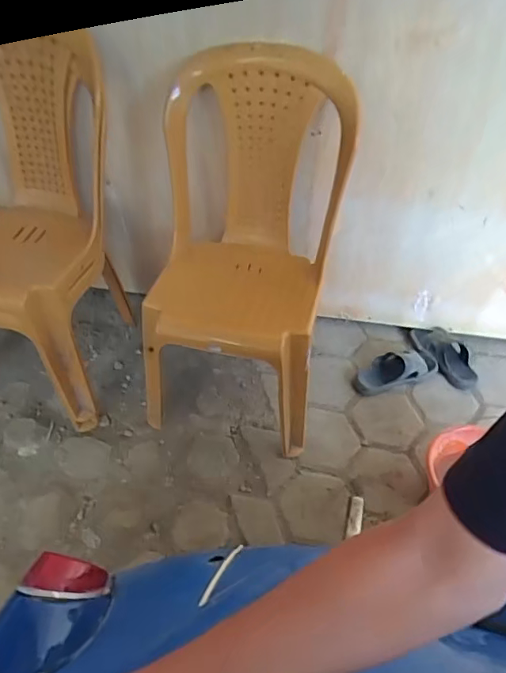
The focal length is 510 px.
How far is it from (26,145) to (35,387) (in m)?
0.70

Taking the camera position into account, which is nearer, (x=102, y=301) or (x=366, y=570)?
(x=366, y=570)

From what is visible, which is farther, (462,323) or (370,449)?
(462,323)

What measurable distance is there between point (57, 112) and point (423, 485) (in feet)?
4.20

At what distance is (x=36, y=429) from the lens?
1.40 metres

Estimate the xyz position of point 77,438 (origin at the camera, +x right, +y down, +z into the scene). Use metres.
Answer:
(-0.474, 0.275, 1.385)

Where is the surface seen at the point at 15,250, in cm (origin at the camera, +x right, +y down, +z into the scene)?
(-56.1, -20.4, 121.5)

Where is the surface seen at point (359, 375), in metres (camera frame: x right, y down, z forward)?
(0.313, 0.114, 1.507)

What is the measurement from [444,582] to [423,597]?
0.02 metres

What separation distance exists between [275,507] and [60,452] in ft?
1.89

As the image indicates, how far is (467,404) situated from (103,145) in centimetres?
121.1

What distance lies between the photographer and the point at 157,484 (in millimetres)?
1328

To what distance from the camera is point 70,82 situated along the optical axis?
114.3 centimetres

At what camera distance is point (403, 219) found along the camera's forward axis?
1291mm

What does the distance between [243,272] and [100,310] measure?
2.093ft

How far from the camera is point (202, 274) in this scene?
123.9cm

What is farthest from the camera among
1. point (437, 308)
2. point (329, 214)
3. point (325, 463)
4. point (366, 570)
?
point (437, 308)

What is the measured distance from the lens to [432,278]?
4.761ft

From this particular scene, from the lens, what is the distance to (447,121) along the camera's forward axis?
110.0 centimetres

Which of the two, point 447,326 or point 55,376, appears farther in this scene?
point 447,326

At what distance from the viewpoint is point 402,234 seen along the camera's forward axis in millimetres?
1325

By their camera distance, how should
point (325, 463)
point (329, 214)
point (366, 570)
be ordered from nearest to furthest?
point (366, 570) → point (329, 214) → point (325, 463)

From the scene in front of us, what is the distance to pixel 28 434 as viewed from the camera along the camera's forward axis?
138.5cm
